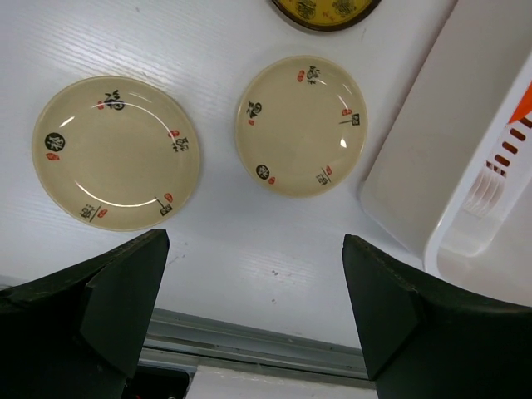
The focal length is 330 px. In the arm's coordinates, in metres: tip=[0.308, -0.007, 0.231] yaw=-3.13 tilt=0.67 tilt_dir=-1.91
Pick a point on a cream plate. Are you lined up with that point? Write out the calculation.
Cream plate: at (117, 150)
Going straight down, the gripper lands at: (208, 167)
Offset right in the picture ~ -0.090 m
Offset up in the picture ~ 0.020 m
Picture right, in the arm's axes = (cos(yaw), sin(yaw)) = (cos(-3.13), sin(-3.13)) = (-1.000, -0.012)
Picture up, in the arm's axes = (-sin(yaw), cos(yaw)) = (0.012, -1.000)
Move = offset right * picture right + offset up * picture up = -0.090 * (-1.000, -0.012) + 0.020 * (0.012, -1.000) = (0.090, -0.019) m
New position = tip + move = (0.308, -0.007) + (0.090, -0.019) = (0.398, -0.026) m
Distance to move = sqrt(0.090**2 + (-0.019)**2) = 0.092 m
Lined up (within 0.02 m)? 0.092 >= 0.02, so no
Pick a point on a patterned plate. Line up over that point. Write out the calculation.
Patterned plate: at (312, 14)
Going straight down, the gripper lands at: (208, 167)
Offset right in the picture ~ 0.109 m
Offset up in the picture ~ 0.154 m
Picture right, in the arm's axes = (cos(yaw), sin(yaw)) = (cos(-3.13), sin(-3.13)) = (-1.000, -0.012)
Picture up, in the arm's axes = (-sin(yaw), cos(yaw)) = (0.012, -1.000)
Move = offset right * picture right + offset up * picture up = 0.109 * (-1.000, -0.012) + 0.154 * (0.012, -1.000) = (-0.107, -0.155) m
New position = tip + move = (0.308, -0.007) + (-0.107, -0.155) = (0.201, -0.162) m
Distance to move = sqrt((-0.107)**2 + (-0.155)**2) = 0.188 m
Already lined up (within 0.02 m)? 0.188 >= 0.02, so no
